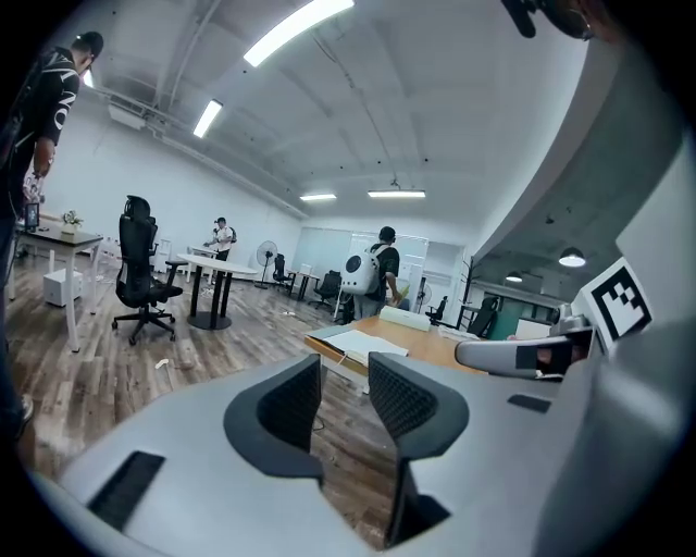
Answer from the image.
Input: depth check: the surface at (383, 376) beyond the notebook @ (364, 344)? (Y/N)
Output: N
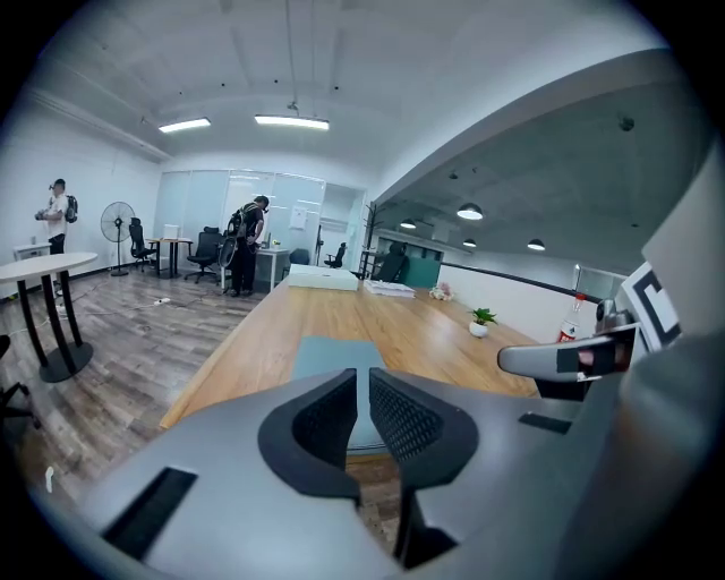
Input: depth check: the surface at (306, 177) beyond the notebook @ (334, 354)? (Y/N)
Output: Y
